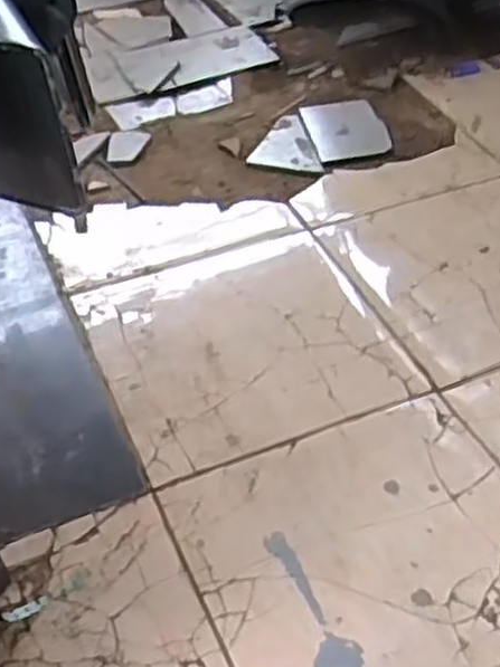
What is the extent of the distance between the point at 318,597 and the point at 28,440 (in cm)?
44.2

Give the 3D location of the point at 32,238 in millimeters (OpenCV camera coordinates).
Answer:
(-348, -148, 1403)

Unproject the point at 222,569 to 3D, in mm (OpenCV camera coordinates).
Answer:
(-32, 270, 924)

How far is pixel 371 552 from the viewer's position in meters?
0.926

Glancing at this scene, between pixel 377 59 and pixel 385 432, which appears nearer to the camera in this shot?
pixel 385 432

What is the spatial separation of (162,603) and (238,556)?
3.97 inches

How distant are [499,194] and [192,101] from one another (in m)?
0.660

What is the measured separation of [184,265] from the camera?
1.338 metres

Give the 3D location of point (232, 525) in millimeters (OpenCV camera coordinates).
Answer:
(-21, 230, 968)

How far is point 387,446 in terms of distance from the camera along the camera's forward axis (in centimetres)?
104.6

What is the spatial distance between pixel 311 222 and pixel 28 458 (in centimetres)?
62.1

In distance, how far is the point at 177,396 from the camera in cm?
112.9

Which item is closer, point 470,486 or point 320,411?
point 470,486

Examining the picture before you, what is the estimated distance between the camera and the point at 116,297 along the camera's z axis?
1.296 metres

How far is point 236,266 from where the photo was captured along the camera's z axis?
52.61 inches

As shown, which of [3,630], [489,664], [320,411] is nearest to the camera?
[489,664]

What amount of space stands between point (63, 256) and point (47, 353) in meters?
0.219

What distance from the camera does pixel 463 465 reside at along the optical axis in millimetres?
1018

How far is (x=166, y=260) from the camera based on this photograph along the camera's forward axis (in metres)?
1.343

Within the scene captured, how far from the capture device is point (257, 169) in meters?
1.555

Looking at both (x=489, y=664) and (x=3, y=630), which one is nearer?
(x=489, y=664)

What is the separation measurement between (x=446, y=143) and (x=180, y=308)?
2.132ft

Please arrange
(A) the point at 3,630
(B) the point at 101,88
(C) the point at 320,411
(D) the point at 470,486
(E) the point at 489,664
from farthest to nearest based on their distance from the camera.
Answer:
1. (B) the point at 101,88
2. (C) the point at 320,411
3. (D) the point at 470,486
4. (A) the point at 3,630
5. (E) the point at 489,664
